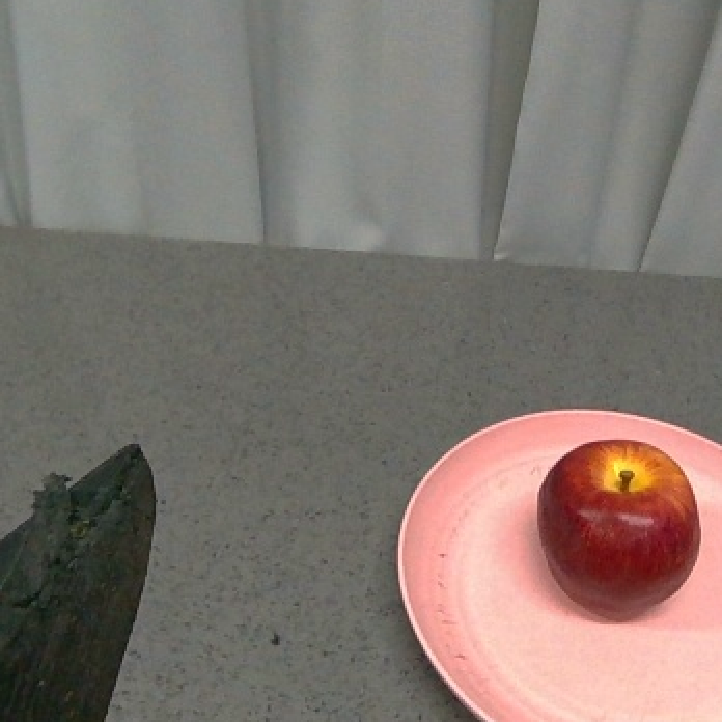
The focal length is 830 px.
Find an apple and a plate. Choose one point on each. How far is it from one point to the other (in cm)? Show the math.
Apple: at (619, 521), depth ≈ 37.6 cm
Plate: at (708, 698), depth ≈ 37.7 cm
Offset in the image plane ≈ 9.1 cm
Depth offset = 37.7 − 37.6 = 0.1 cm
Straight-line distance = √(offset in the image plane² + depth offset²) = √(9.1² + 0.1²) = 9.1 cm
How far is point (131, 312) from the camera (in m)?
0.630
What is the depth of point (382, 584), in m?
0.429
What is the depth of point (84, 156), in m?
0.695
